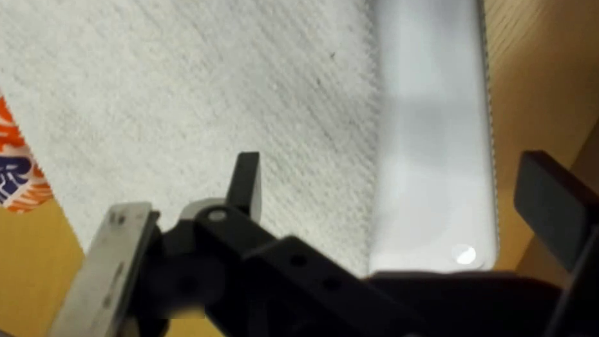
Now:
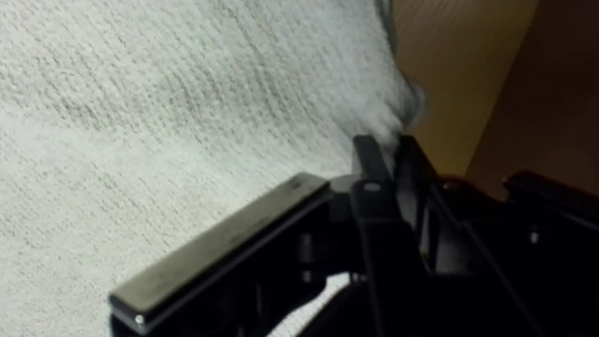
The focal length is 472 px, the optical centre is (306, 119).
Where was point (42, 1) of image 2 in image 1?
out of view
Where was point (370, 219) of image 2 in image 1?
on the gripper
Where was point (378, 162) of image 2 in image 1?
on the gripper
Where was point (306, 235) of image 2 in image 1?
on the gripper
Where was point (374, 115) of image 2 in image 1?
moved
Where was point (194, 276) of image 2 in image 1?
on the gripper
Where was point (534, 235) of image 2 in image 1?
on the gripper
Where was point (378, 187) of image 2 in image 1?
on the gripper
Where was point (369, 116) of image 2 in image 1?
moved
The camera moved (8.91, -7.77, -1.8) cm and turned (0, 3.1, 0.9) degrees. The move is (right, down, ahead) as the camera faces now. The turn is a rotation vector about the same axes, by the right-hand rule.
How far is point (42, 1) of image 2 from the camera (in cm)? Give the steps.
Match in image 1: out of view, so can't triangulate
Estimated depth: about 20.3 cm
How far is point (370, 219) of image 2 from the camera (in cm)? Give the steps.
Match in image 1: it moves with the camera, so can't triangulate
Estimated depth: about 10.8 cm
